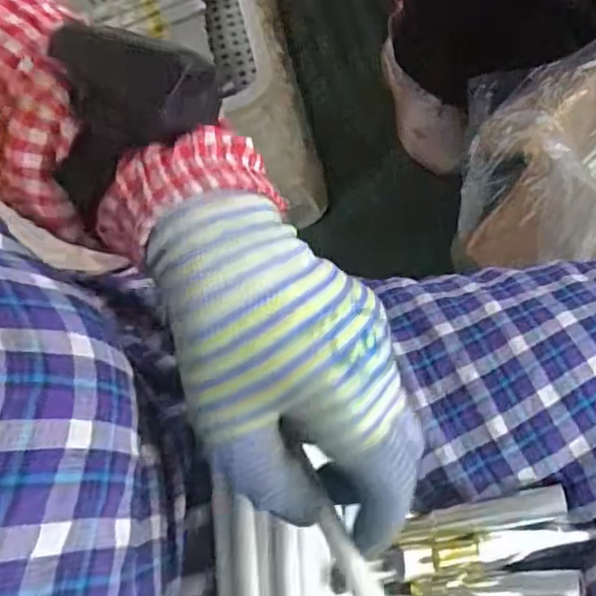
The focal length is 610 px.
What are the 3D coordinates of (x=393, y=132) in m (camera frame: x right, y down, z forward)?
(0.141, -0.241, 0.858)

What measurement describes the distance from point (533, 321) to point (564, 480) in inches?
3.20

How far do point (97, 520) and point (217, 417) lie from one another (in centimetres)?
4.6

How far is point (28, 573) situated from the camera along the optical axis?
21.6 cm

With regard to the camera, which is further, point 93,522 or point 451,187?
point 451,187

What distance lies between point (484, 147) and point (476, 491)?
1.080ft

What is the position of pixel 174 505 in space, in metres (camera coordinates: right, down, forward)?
(-0.049, 0.091, 0.328)

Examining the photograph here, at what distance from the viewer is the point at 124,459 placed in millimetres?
251

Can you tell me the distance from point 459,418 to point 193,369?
147 mm

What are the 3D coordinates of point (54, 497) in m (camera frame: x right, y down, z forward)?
(-0.068, 0.057, 0.225)

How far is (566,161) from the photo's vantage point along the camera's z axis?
1.615 ft

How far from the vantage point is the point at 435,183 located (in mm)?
838

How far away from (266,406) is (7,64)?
197mm

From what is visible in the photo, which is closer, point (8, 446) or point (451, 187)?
point (8, 446)

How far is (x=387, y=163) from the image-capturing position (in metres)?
0.874

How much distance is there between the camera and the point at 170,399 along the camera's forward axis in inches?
14.47

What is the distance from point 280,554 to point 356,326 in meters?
0.120

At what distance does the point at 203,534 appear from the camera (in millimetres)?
335

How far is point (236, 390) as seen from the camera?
0.247m

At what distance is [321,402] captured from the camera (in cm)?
24.0

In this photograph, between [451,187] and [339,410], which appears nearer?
[339,410]
